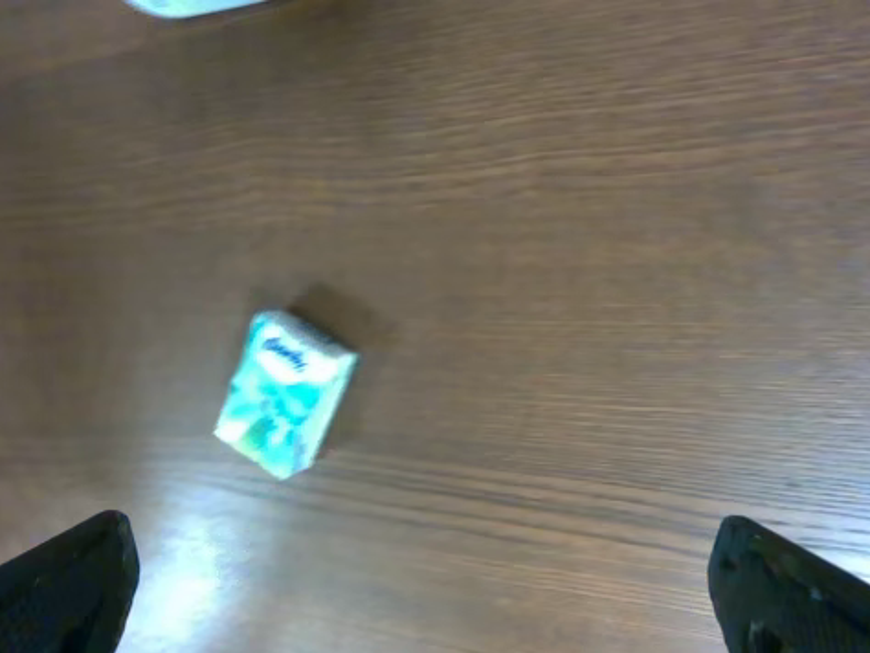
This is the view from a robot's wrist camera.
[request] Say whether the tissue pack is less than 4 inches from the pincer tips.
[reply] No.
